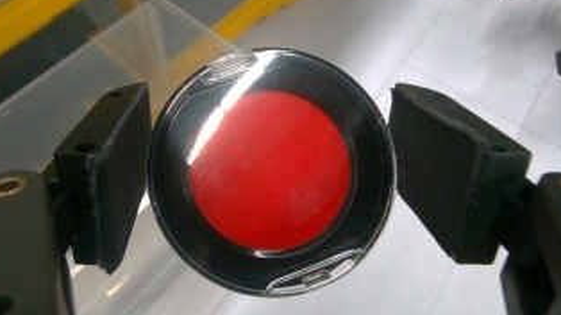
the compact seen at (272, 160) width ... 6 cm
